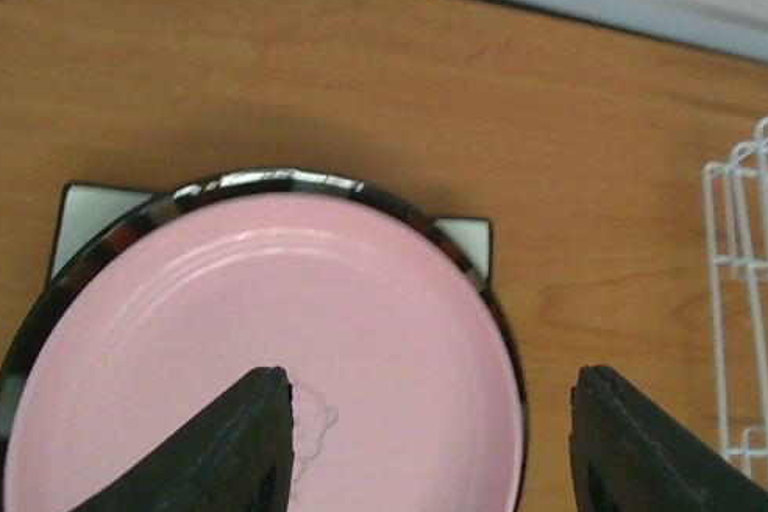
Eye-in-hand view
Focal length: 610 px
**do i go right to grab the pink plate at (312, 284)?
1. No
2. Yes**
1. No

**Along the approach axis only, how far from the fingertips to the pink plate?
1. 25.0 cm
2. 16.6 cm**
2. 16.6 cm

